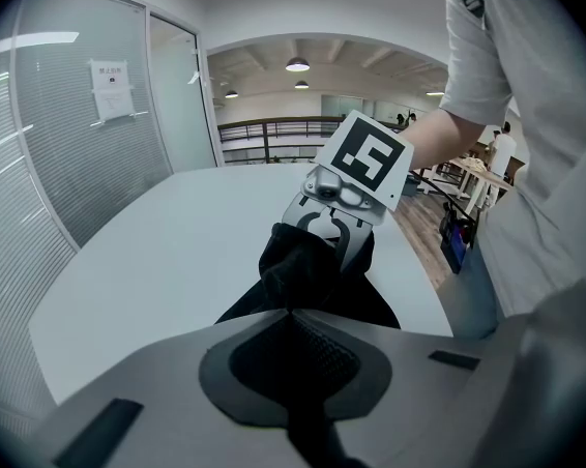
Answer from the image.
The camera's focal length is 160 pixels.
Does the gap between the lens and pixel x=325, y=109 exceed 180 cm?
yes
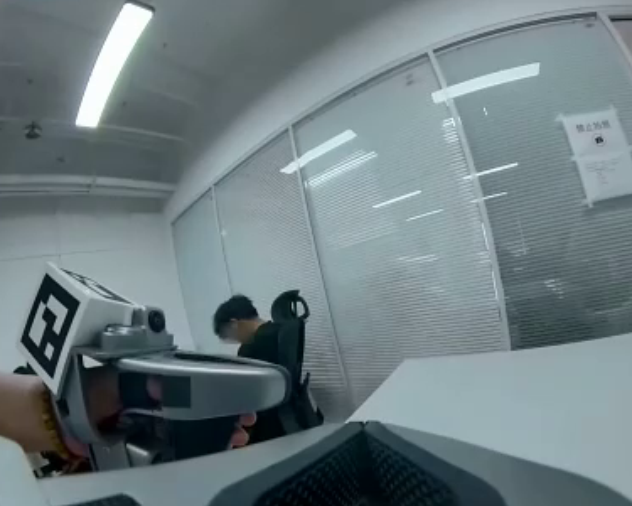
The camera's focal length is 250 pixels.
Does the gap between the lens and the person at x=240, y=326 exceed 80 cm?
yes
